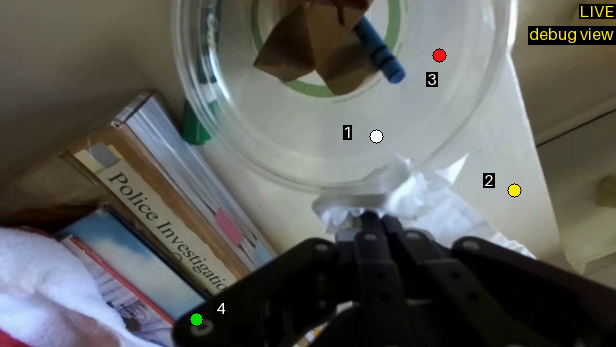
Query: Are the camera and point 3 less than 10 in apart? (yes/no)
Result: Yes.
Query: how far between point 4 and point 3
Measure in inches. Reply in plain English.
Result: distance from point 4 to point 3 is roughly 7.6 in
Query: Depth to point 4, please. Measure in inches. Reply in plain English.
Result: In camera coordinates, point 4 has a depth of 3.5 in.
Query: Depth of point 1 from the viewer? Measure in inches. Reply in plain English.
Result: The photo places point 1 at a depth of 9.2 in.
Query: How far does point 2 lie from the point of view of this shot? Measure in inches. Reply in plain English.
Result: The range from the camera to point 2 is 10.4 in.
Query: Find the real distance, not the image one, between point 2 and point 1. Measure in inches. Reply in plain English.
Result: The actual distance between point 2 and point 1 is close to 4.6 in.
